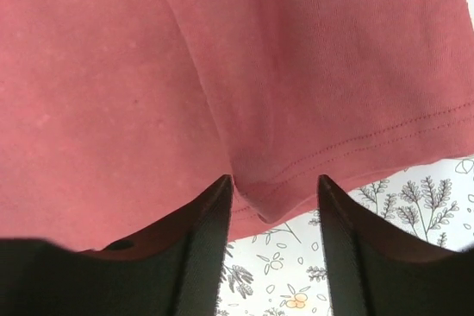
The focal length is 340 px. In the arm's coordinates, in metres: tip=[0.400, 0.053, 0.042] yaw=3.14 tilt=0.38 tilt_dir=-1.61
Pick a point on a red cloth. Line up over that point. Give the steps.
Red cloth: pixel (177, 55)
Where the gripper would land: (272, 159)
Gap right in the image ≈ -0.042 m
Gap up in the image ≈ 0.047 m
Image right, in the arm's axes = (cos(yaw), sin(yaw)) = (cos(3.14), sin(3.14)) = (-1.000, 0.002)
Image up, in the arm's axes = (-sin(yaw), cos(yaw)) = (-0.002, -1.000)
Move = gap right × image right + gap up × image up = -0.042 × (-1.000, 0.002) + 0.047 × (-0.002, -1.000) = (0.042, -0.047) m
New position = tip + move = (0.400, 0.053) + (0.042, -0.047) = (0.442, 0.006) m
Length of the move = √(0.042² + (-0.047)²) = 0.063 m
Lined up before moving (within 0.02 m)? 0.063 ≥ 0.02, so no
